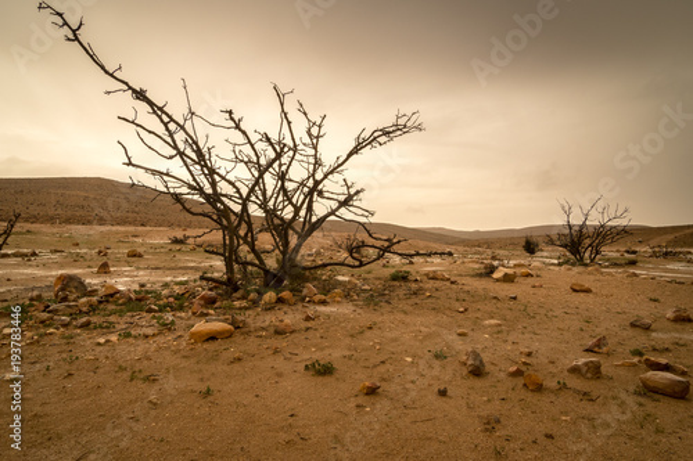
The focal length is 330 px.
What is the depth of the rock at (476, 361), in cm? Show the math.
Edges: (475, 349), (475, 376)
True size ≈ 26.2 cm
Size in the image = 376 − 349 = 27 px
Depth = focal length × true size ÷ size in the image = 330 × 26.2 ÷ 27 = 320.2 cm
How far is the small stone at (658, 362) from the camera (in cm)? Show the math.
Edges: (642, 361), (671, 366)
True size ≈ 28.4 cm
Size in the image = √((671 − 642)² + (366 − 361)²) = 29 px
Depth = focal length × true size ÷ size in the image = 330 × 28.4 ÷ 29 = 323.2 cm
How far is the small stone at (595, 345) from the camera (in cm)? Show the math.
Edges: (582, 350), (608, 350)
True size ≈ 29.8 cm
Size in the image = 608 − 582 = 26 px
Depth = focal length × true size ÷ size in the image = 330 × 29.8 ÷ 26 = 378.2 cm
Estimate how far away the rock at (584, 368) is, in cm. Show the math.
Edges: (567, 368), (601, 368)
True size ≈ 33.0 cm
Size in the image = 601 − 567 = 34 px
Depth = focal length × true size ÷ size in the image = 330 × 33.0 ÷ 34 = 320.3 cm
